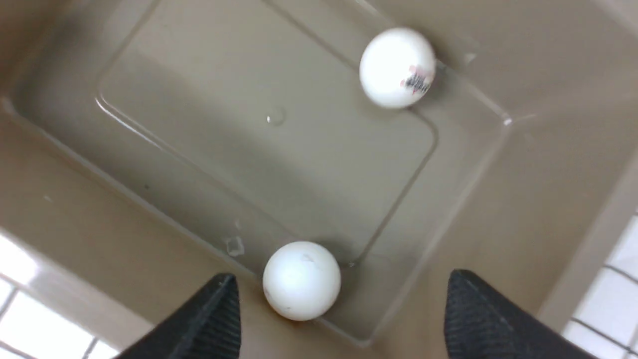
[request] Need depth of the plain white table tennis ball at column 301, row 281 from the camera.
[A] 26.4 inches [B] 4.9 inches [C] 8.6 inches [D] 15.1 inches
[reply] [C] 8.6 inches
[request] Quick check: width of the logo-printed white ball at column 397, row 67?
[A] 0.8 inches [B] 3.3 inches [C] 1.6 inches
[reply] [C] 1.6 inches
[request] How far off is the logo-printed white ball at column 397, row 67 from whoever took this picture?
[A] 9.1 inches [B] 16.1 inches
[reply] [A] 9.1 inches
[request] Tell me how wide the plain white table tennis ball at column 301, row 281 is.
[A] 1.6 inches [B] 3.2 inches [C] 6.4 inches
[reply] [A] 1.6 inches
